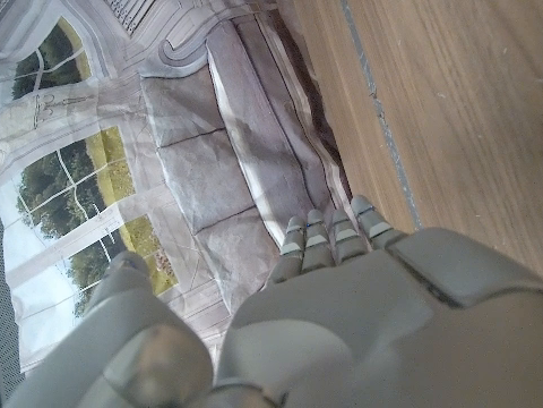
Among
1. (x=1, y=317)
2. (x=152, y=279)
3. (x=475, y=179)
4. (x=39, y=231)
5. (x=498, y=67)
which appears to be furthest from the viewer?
(x=1, y=317)

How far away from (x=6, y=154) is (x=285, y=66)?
0.62 meters

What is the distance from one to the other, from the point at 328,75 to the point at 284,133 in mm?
142

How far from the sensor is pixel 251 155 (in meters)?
0.54

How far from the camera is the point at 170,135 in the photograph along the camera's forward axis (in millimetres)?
559

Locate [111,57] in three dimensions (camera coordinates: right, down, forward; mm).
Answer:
(-383, -325, 655)

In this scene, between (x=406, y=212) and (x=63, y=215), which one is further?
(x=63, y=215)

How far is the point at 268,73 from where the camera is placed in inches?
21.70

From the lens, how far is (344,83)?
1.256ft

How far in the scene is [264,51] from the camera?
0.56 metres

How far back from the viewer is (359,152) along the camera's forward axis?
0.40 meters

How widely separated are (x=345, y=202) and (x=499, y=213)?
1.330 feet

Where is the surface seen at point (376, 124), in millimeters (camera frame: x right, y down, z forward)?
(128, -89, 299)

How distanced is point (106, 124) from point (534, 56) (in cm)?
65.8

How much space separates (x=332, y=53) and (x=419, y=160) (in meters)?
0.26

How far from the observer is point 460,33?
14.2 cm

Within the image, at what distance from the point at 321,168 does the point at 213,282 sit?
12.91 inches

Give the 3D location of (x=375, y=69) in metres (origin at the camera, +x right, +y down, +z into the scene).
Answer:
(0.111, -0.131, 0.264)

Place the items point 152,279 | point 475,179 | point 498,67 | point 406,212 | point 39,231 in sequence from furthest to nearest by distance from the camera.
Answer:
point 39,231, point 152,279, point 406,212, point 475,179, point 498,67

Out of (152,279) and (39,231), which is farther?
(39,231)

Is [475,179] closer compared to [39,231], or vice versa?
[475,179]

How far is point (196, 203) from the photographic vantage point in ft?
1.80

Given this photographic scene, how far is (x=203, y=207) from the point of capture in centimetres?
55.3
